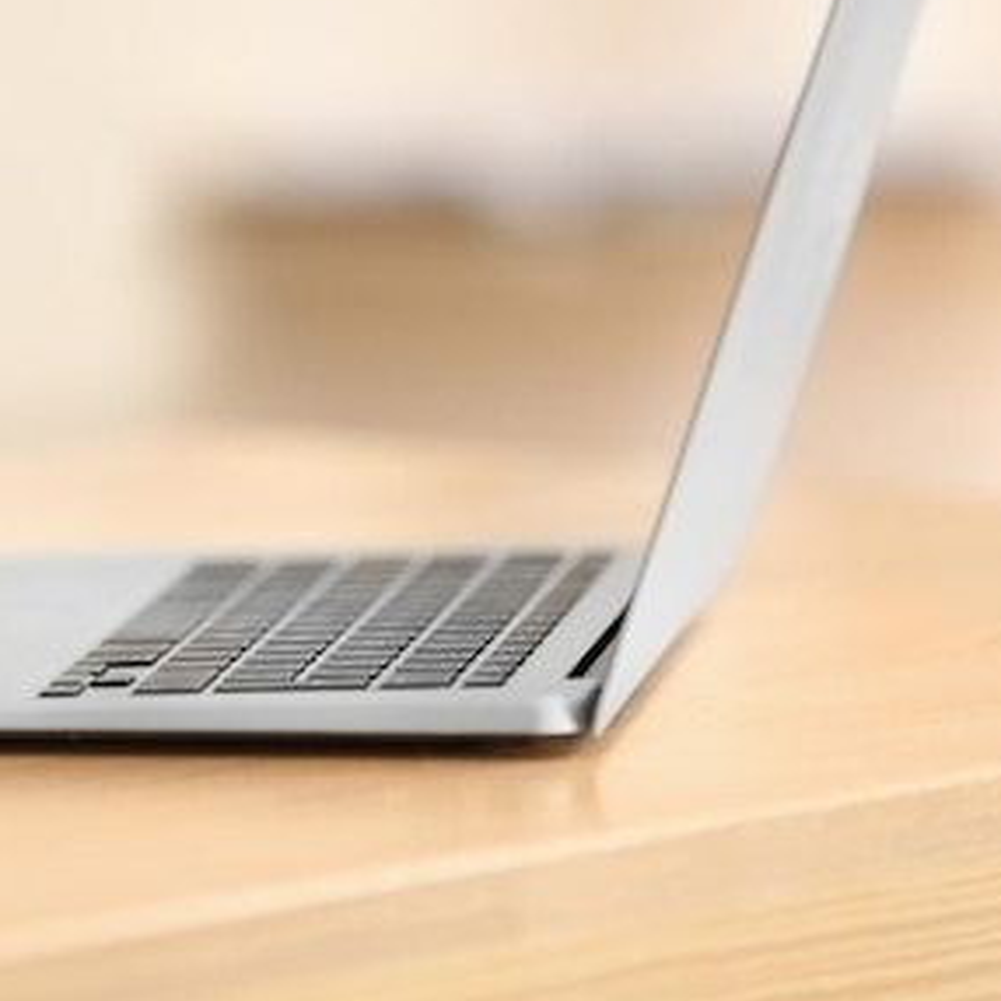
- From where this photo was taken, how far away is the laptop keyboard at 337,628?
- 1204 mm.
